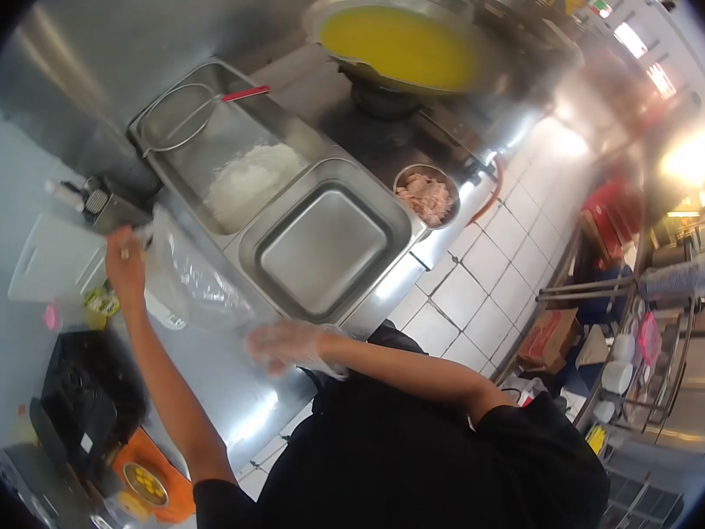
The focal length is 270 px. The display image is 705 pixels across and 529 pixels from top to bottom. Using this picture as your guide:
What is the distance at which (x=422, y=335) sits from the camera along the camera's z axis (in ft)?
4.727

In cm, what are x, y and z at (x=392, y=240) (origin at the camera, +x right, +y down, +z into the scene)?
(9.2, -5.4, 61.7)

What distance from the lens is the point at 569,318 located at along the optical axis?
117.2cm

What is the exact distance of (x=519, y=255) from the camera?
1.592m

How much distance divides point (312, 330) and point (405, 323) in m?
1.132

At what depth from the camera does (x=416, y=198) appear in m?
0.628

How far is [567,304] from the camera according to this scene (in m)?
1.261

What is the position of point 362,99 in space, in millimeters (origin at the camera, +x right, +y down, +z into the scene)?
(28, -500, 711)

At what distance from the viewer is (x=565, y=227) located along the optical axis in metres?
1.587

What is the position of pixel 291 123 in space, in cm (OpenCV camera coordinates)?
(-15.7, -35.9, 61.3)

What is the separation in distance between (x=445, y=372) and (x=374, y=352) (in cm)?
11.1

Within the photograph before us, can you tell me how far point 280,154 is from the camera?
0.648 metres

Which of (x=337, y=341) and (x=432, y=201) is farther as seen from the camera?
(x=432, y=201)

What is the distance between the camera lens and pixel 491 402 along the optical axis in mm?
318

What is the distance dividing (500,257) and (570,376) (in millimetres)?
904

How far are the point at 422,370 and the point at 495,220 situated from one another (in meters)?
1.591

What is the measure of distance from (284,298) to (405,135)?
57.5cm

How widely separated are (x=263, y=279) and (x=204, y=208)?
25.8 centimetres

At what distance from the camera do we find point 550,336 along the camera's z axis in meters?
1.231
